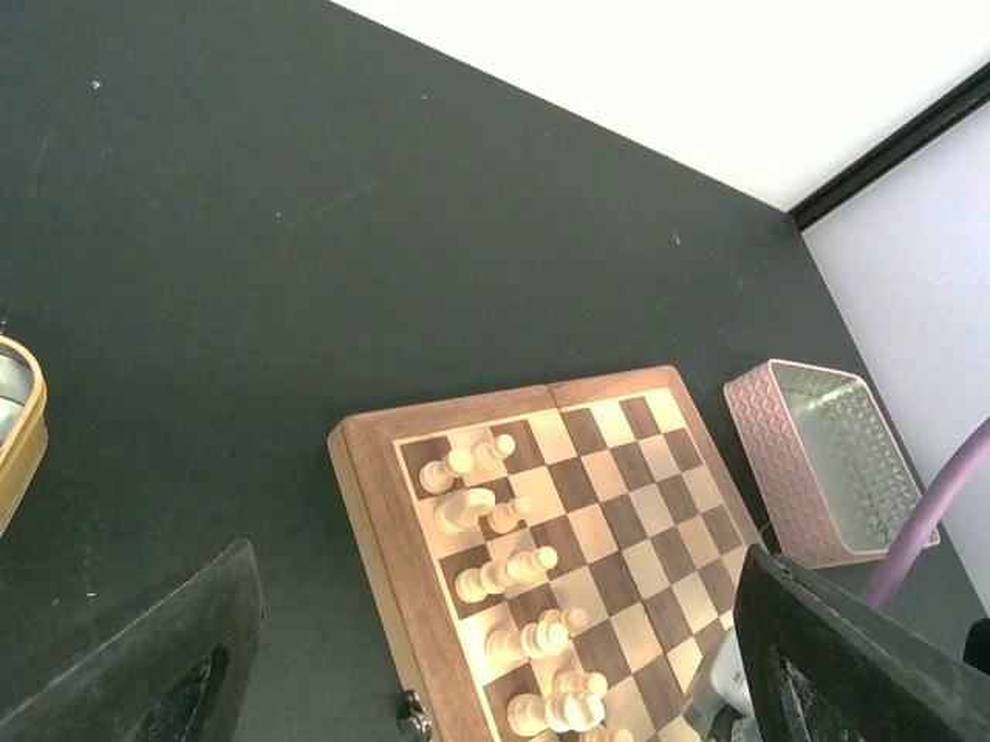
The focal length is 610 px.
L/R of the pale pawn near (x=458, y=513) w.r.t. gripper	left
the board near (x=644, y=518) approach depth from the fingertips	237 millimeters
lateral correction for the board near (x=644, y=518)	right
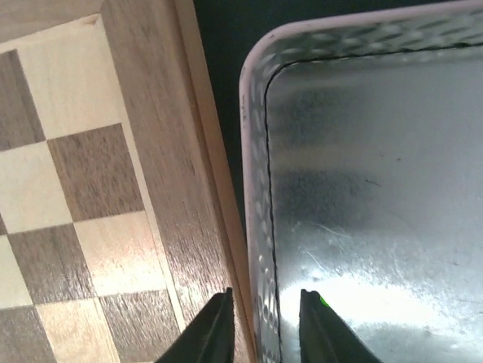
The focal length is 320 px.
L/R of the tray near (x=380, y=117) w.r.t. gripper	right
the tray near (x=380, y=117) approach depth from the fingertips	45 millimeters
